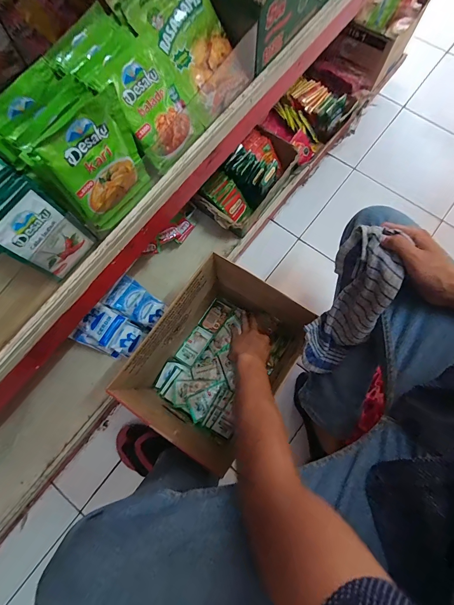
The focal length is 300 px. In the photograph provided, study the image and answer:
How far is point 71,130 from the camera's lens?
256 millimetres

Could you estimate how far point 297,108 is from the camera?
0.824 metres

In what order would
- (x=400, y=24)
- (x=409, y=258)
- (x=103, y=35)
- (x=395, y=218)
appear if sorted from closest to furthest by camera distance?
1. (x=103, y=35)
2. (x=409, y=258)
3. (x=395, y=218)
4. (x=400, y=24)

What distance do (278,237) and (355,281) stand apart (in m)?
0.516

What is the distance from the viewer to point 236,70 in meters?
0.394

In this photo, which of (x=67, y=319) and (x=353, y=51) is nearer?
(x=67, y=319)

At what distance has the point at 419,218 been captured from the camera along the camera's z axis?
0.908 meters

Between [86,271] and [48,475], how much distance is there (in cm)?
57.8

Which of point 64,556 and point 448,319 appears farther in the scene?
point 448,319

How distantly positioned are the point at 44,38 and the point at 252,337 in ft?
1.860

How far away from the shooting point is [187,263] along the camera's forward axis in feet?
2.685

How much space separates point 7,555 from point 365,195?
4.349ft

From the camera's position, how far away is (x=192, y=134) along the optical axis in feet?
1.251

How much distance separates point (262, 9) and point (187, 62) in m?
0.098

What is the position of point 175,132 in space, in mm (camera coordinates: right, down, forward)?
(-62, -202, 360)

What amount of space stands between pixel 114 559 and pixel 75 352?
61.0 centimetres

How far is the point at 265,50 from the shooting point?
0.388m

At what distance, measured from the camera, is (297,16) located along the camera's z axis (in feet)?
1.296

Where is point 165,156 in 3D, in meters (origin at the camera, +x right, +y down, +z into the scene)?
(-0.073, -0.173, 0.359)

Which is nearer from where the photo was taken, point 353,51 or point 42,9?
point 42,9

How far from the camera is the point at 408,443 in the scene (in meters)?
0.364

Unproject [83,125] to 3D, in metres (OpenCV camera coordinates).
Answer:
(-0.123, -0.152, 0.260)

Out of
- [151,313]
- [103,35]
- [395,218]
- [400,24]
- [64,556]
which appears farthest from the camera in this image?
[400,24]
